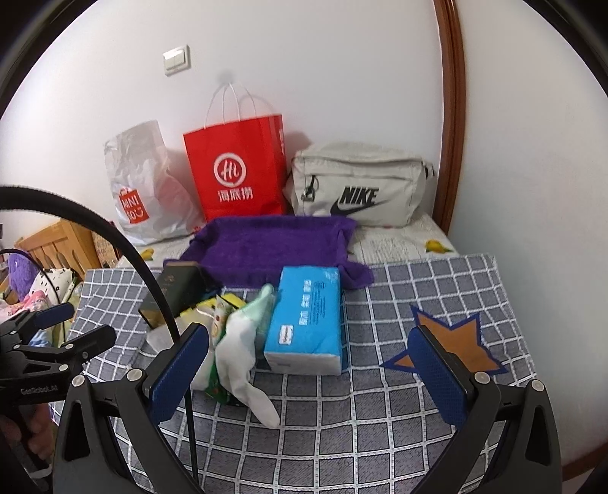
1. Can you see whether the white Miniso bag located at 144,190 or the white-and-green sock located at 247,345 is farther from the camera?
The farther one is the white Miniso bag.
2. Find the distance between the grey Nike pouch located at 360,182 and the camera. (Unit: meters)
It's about 0.515 m away.
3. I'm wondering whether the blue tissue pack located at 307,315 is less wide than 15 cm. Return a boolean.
true
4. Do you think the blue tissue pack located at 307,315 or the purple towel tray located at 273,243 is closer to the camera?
That's the blue tissue pack.
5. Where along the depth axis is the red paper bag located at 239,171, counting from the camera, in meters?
Maybe 0.514 m.
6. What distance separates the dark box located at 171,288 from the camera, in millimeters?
Roughly 332 mm from the viewpoint.
